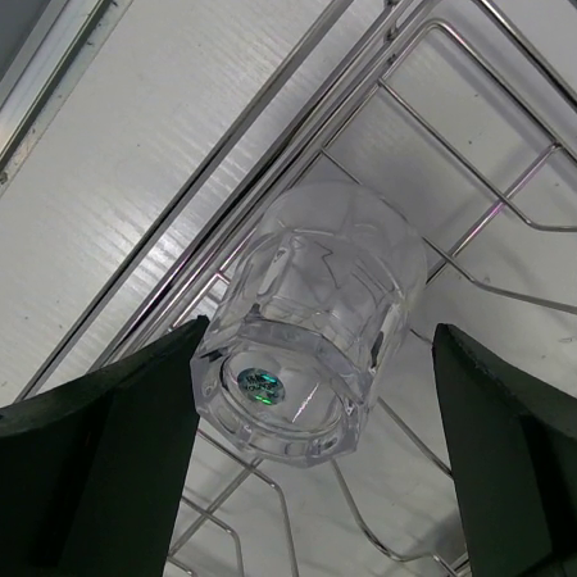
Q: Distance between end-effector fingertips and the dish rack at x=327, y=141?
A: 85 millimetres.
